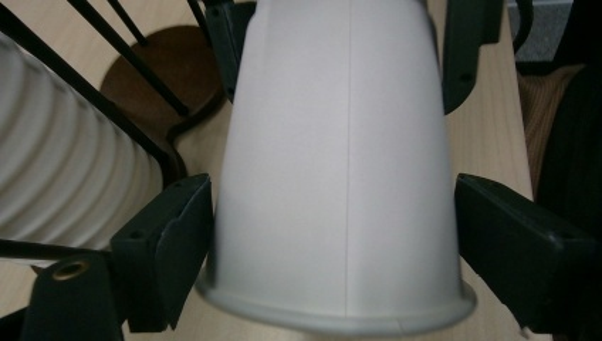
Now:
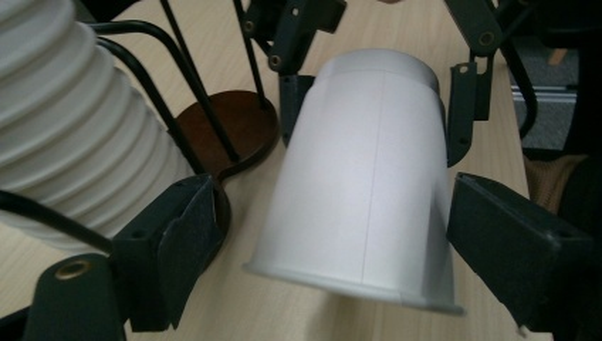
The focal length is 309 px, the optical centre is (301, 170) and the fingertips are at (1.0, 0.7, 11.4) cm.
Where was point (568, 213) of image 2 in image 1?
[562, 131]
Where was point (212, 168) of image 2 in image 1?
[157, 126]
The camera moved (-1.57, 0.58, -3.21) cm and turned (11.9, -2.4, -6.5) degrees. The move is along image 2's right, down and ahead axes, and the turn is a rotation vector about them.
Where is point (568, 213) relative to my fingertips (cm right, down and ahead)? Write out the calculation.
In image 1: (562, 131)
Lens distortion: small
With the camera's turn undone = (562, 131) rotated by (-11.9, 2.4, 6.5) degrees = (586, 227)
Parallax in x = 586 - 568 = 18 px
Pixels from centre = 586 - 301 = 285 px
Depth = (focal length * move right - pixels from centre * move ahead) / parallax = (309 * (-1.57) - 285 * (-3.21)) / 18 = (-485.13 - (-914.85)) / 18 = 429.72 / 18 = 23.9 cm
Right of the camera ≈ 20.9 cm
Down from the camera ≈ 3.4 cm
Offset = (right, down, depth) - fingertips = (20.9, 3.4, 23.9) - (1.0, 0.7, 11.4) = (19.9, 2.7, 12.5) cm
If I closed now, would that point be between the fingertips? no
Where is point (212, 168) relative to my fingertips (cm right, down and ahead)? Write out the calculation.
In image 1: (157, 126)
Lens distortion: small
With the camera's turn undone = (157, 126) rotated by (-11.9, 2.4, 6.5) degrees = (176, 176)
Parallax in x = 176 - 212 = -36 px
Pixels from centre = 176 - 301 = -125 px
Depth = (focal length * move right - pixels from centre * move ahead) / parallax = (309 * (-1.57) - (-125) * (-3.21)) / (-36) = (-485.13 - 401.25) / (-36) = -886.38 / (-36) = 24.6 cm
Right of the camera = (x - centre x) * depth / focal length = (212 - 301) * 24.6 / 309 = -7.1 cm
Down from the camera = (y - centre y) * depth / focal length = (168 - 170) * 24.6 / 309 = -0.2 cm
Offset = (right, down, depth) - fingertips = (-7.1, -0.2, 24.6) - (1.0, 0.7, 11.4) = (-8.1, -0.9, 13.2) cm
If I closed now, would that point be between the fingertips? no
